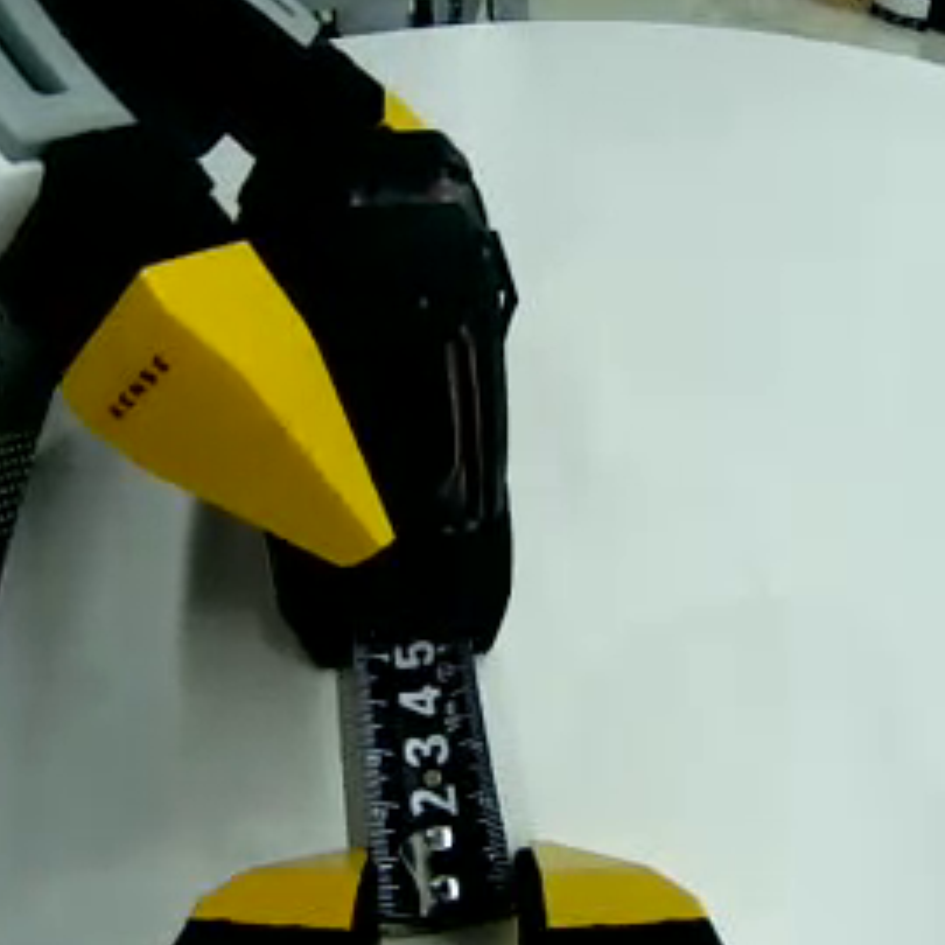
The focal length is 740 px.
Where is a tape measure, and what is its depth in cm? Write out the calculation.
Location: (418, 754)
Edge pixels: (360, 797), (491, 773)
Apparent size = sqrt((491 - 360)**2 + (797 - 773)**2) = 133 px
Real size ~ 2.3 cm
Depth = focal length * real size / apparent size = 740 * 2.3 / 133 = 12.8 cm
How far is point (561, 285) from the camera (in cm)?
22.8
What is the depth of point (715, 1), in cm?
269.3
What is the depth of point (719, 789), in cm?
13.0
